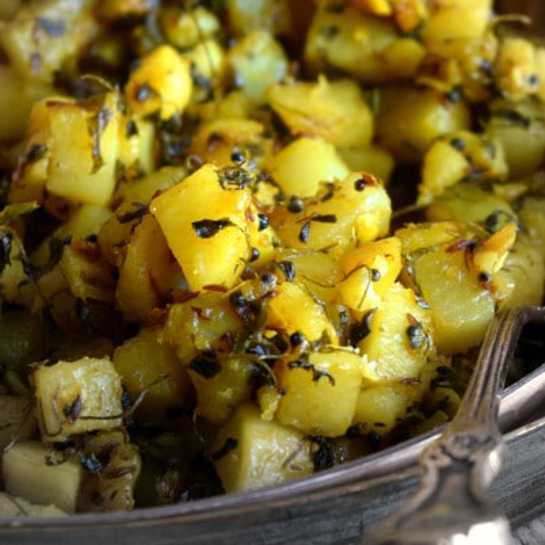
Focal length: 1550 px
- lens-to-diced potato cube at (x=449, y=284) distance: 26cm
